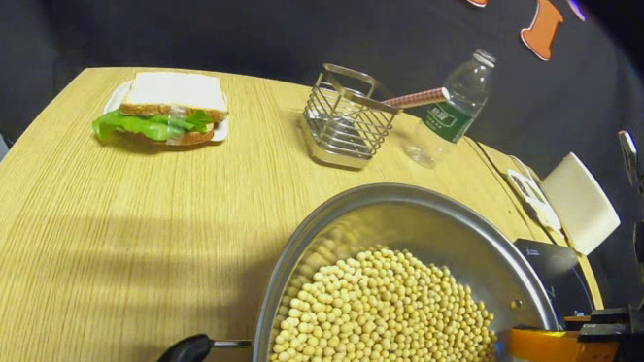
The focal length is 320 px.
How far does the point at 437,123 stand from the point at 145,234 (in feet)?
1.26

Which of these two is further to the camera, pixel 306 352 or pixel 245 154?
pixel 245 154

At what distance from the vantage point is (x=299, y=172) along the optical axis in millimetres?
305

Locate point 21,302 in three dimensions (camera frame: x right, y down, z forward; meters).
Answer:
(-0.173, 0.075, 0.105)

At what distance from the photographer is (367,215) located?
21.3 cm

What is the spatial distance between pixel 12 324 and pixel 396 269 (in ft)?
0.91

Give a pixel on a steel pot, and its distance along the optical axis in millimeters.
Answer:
(403, 193), 221 millimeters

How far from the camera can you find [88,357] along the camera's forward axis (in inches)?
4.12

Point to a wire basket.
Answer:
(345, 123)

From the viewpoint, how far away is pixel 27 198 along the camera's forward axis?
160mm

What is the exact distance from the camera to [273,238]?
228mm

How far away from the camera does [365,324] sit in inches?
7.57

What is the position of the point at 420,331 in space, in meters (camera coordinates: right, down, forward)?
(0.085, 0.121, 0.207)

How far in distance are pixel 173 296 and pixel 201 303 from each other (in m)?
0.02

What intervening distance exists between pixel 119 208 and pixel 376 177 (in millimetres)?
268

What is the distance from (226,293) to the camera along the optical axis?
0.18 metres

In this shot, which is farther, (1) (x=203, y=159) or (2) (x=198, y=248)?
(1) (x=203, y=159)

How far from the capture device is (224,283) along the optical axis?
181mm

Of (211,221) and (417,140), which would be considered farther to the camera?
(417,140)

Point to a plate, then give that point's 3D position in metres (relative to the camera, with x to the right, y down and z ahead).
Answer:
[221,133], at (-0.095, -0.056, 0.294)
